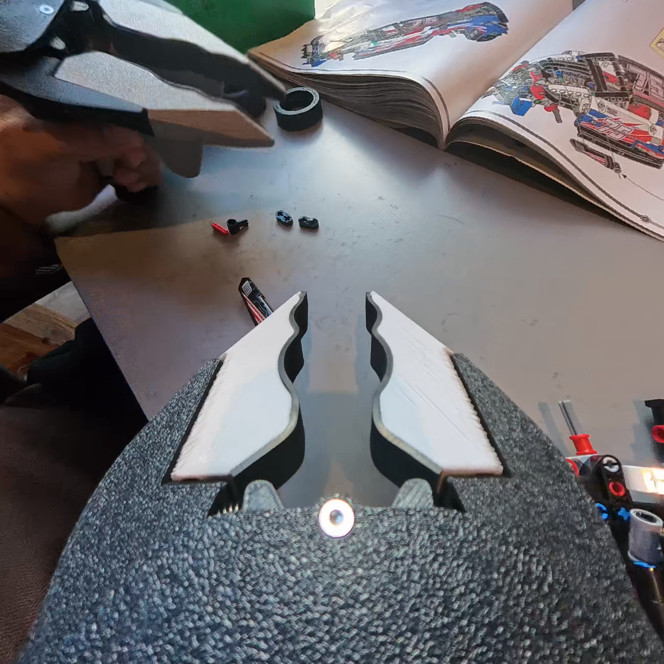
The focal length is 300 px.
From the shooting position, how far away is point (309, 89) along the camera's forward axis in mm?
269

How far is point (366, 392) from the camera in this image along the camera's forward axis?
166mm

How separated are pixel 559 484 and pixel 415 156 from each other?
24.6 cm

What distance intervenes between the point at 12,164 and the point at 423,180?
27.0 centimetres

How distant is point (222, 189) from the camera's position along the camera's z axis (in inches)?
9.86

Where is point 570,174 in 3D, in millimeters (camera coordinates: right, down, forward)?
(153, -101, 186)

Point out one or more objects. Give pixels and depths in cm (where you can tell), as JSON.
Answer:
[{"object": "book", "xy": [485, 85], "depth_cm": 22.8}, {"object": "black connector", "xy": [236, 225], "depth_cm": 22.1}, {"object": "black ring", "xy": [298, 107]}]

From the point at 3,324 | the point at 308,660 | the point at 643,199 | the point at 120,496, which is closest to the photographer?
the point at 308,660

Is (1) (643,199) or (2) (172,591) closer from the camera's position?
(2) (172,591)

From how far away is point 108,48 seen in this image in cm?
17.5

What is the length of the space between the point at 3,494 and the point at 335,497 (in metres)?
0.192

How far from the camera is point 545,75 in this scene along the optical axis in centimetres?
20.1

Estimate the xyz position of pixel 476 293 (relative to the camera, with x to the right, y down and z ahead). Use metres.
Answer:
(0.089, -0.024, 0.180)

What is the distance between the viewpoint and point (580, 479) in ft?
0.375

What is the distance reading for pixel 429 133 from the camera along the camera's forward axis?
0.804ft

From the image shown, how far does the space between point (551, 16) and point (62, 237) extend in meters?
0.451

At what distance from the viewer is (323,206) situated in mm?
227

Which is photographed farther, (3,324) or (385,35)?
(3,324)
